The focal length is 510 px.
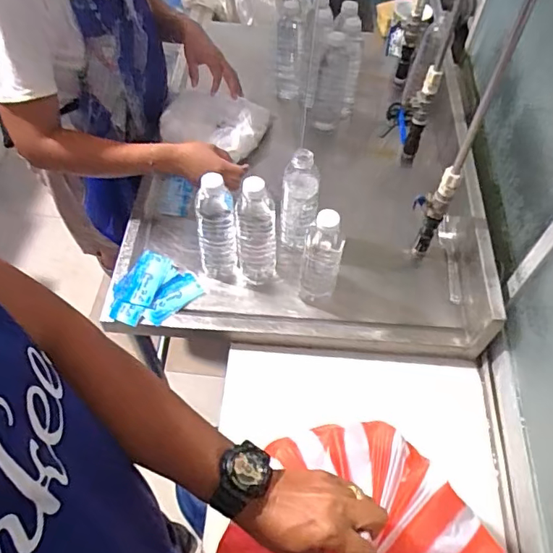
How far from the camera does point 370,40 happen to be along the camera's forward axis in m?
1.207

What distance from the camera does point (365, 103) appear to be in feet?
4.228

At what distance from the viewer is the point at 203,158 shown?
87.3 cm

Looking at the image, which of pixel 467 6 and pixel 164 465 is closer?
pixel 164 465

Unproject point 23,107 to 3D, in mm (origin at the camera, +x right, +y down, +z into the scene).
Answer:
(-397, -265, 800)

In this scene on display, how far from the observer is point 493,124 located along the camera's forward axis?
99.6 centimetres

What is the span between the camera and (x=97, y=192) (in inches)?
44.50

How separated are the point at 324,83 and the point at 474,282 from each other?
50.8cm

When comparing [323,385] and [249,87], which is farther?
[249,87]

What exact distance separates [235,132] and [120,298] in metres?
0.409

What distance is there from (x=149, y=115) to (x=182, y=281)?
41.2 cm

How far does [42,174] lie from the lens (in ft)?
3.589

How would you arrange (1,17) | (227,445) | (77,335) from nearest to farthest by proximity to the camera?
(77,335) → (227,445) → (1,17)

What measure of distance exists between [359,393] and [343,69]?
62.1 cm

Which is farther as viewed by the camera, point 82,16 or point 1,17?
point 82,16

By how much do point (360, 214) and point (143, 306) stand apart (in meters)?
0.592

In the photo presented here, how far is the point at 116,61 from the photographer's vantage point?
879 mm

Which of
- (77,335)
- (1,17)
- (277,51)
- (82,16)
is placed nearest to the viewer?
(77,335)

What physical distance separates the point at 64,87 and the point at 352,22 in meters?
0.557

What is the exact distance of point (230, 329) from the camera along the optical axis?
819 mm

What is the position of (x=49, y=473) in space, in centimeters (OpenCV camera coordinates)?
(-13.9, 12.1, 31.4)

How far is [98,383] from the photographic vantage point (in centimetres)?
45.6

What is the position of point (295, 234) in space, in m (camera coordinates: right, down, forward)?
(0.033, -0.073, 0.876)
